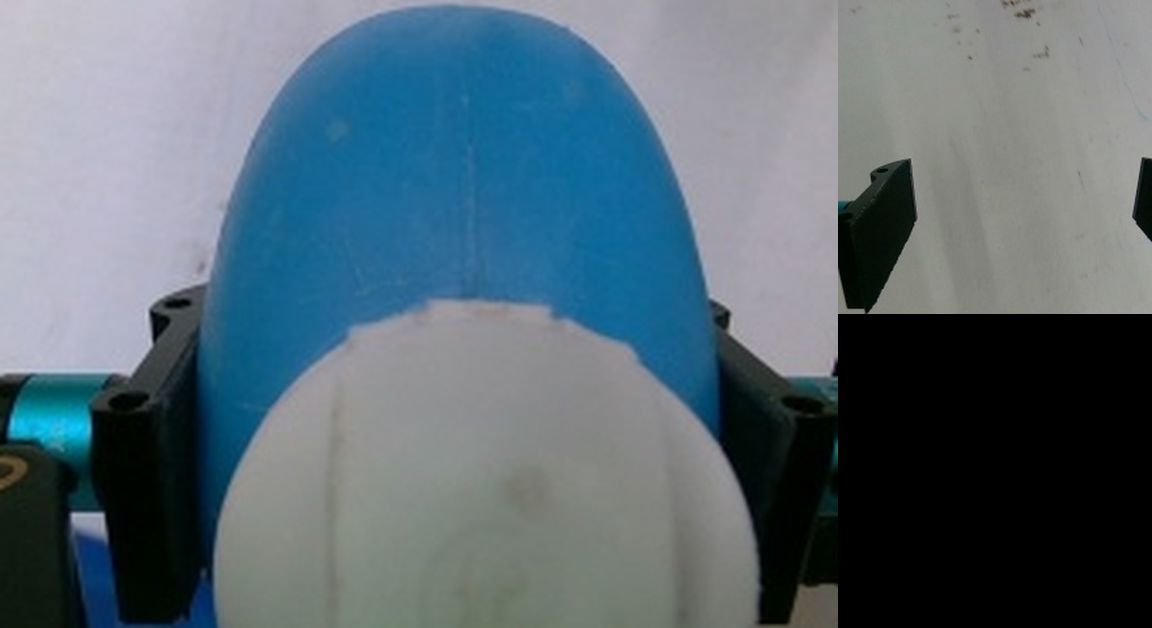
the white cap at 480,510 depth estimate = 2.2 inches
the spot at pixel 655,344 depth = 3.2 inches
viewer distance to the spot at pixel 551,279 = 3.0 inches
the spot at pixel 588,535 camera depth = 2.2 inches
